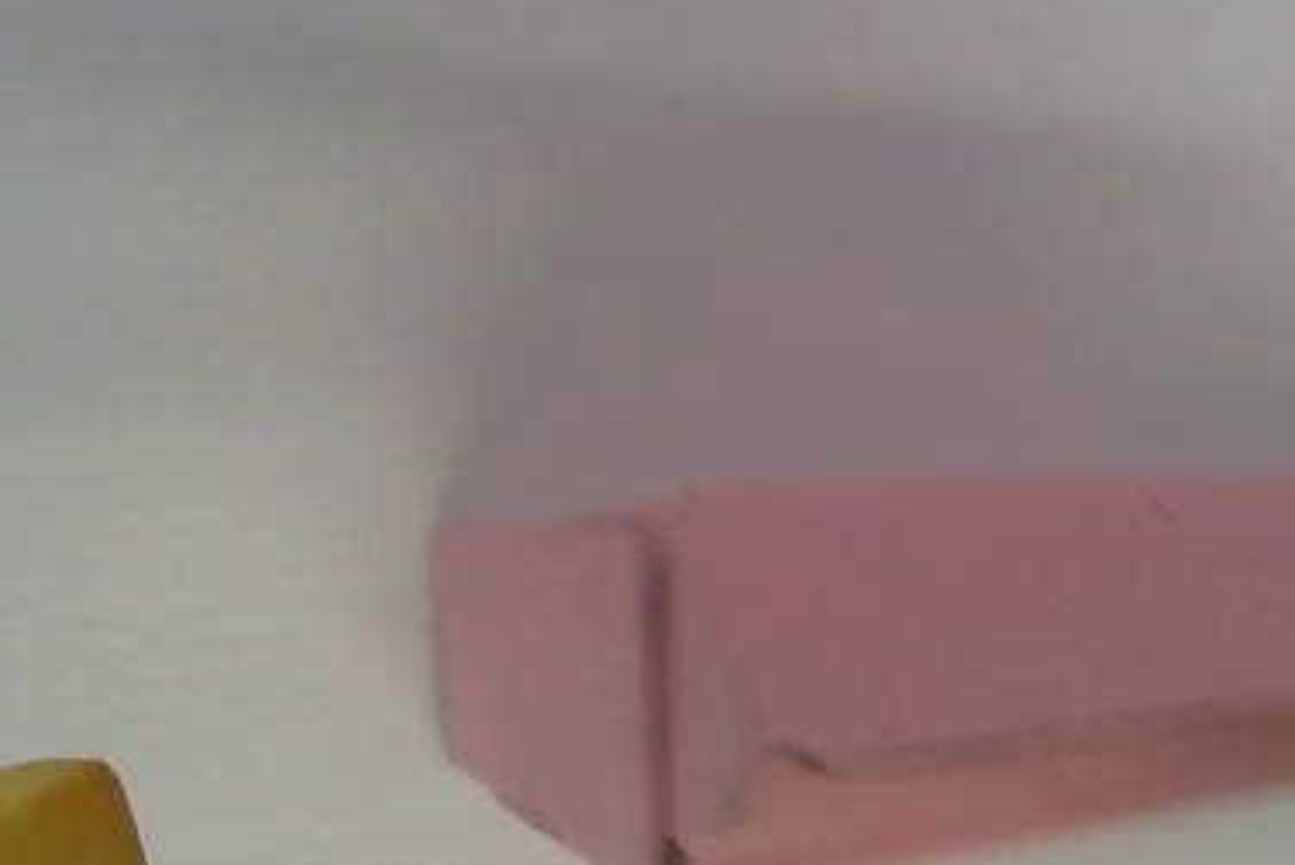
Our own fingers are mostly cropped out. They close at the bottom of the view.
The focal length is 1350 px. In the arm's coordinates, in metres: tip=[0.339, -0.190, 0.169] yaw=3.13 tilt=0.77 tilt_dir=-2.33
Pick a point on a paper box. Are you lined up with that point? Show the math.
Paper box: pixel (738, 690)
Where the gripper would land, going straight down: (331, 609)
Offset right in the picture: about 0.013 m
Offset up in the picture: about 0.003 m
Picture right, in the arm's axes = (cos(yaw), sin(yaw)) = (cos(3.13), sin(3.13)) = (-1.000, 0.012)
Picture up, in the arm's axes = (-sin(yaw), cos(yaw)) = (-0.012, -1.000)
Move = offset right * picture right + offset up * picture up = 0.013 * (-1.000, 0.012) + 0.003 * (-0.012, -1.000) = (-0.013, -0.003) m
Target = tip + move = (0.339, -0.190) + (-0.013, -0.003) = (0.326, -0.193) m
Length of the move = sqrt((-0.013)^2 + (-0.003)^2) = 0.013 m
Lined up (within 0.02 m)? 0.013 < 0.02, so yes
